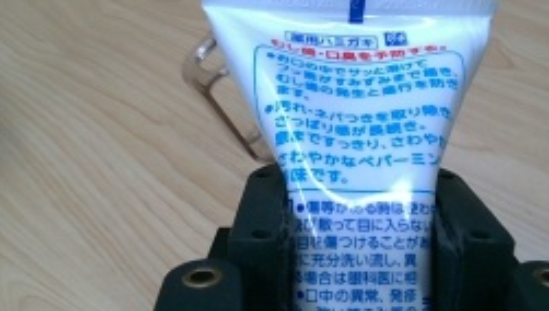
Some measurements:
Of the spot at pixel (248, 58) and the spot at pixel (145, 167), is the latter farther from the camera? Reply YES or NO.
Answer: YES.
What is the depth value of the spot at pixel (64, 204)?
Answer: Around 303mm.
When you look at this photo, can you tell me which of the two, the spot at pixel (495, 25) or the spot at pixel (119, 71), is positioned farther away from the camera that took it?
Answer: The spot at pixel (119, 71) is the more distant one.
distance from camera to the spot at pixel (77, 261)?
Answer: Somewhere near 277mm.
Check whether the distance from the camera to the spot at pixel (469, 106) exceeds 150mm. Reply YES or NO.
Answer: YES.
I need the actual distance from the spot at pixel (64, 204) to the spot at pixel (145, 167), not the on-screen one.
Answer: About 55mm.
